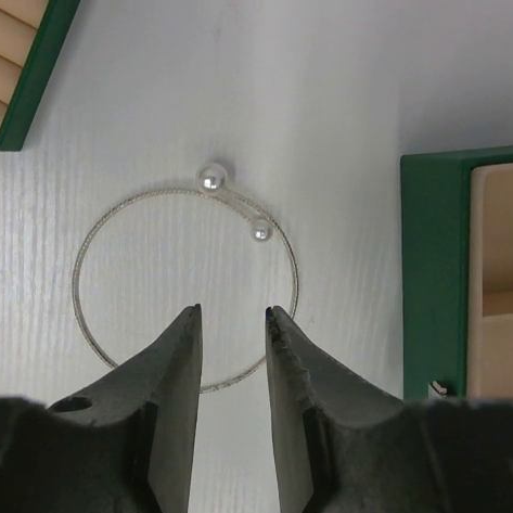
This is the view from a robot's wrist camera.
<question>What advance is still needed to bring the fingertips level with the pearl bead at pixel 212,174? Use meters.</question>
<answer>0.084 meters.</answer>
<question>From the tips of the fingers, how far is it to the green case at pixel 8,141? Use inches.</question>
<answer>5.0 inches.</answer>
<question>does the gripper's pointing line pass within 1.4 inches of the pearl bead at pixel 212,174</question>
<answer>Yes.</answer>
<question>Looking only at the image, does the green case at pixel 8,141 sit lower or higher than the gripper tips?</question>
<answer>Higher.</answer>
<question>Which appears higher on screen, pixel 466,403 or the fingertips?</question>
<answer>The fingertips.</answer>
